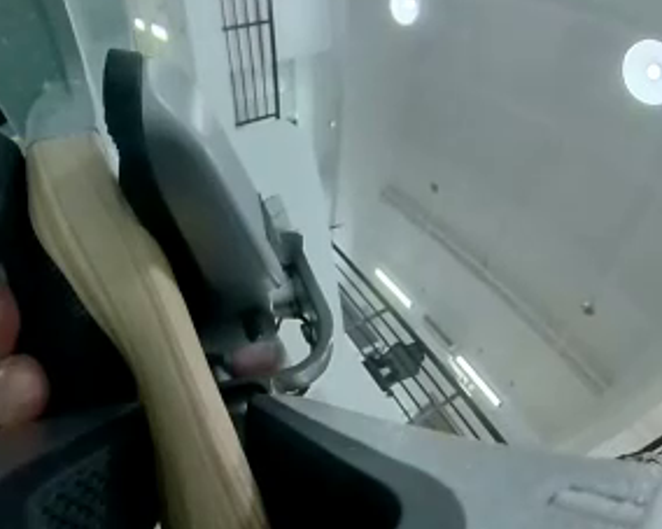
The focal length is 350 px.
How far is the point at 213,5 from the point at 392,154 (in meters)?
4.471

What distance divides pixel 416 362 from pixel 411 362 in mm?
64

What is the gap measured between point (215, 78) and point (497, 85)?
161.83 inches

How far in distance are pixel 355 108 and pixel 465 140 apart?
2004mm

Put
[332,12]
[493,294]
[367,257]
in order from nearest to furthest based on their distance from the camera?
[332,12] < [493,294] < [367,257]

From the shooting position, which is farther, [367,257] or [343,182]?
[367,257]

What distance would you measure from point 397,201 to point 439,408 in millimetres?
4539

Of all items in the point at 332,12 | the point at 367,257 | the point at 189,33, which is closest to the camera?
the point at 189,33

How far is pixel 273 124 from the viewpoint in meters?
5.380

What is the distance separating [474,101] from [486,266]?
2.752 m

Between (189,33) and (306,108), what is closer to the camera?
(189,33)

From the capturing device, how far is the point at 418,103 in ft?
19.766

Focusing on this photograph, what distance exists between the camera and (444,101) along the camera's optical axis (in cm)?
563.7

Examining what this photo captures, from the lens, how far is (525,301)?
5889 millimetres

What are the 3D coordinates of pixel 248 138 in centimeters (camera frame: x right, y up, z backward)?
(-116.0, 186.8, -490.5)

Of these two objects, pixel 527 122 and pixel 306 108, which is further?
pixel 306 108

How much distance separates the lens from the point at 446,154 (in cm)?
611.6

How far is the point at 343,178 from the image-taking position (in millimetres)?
7244

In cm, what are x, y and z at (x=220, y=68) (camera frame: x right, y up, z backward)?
(-145.8, 283.1, -440.8)

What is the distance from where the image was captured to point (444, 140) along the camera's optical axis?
6030 millimetres

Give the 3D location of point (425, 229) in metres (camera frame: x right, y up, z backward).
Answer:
(1.879, 0.666, -7.236)

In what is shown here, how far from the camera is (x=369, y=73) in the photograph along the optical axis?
589.5cm

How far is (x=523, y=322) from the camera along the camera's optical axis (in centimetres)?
600.9
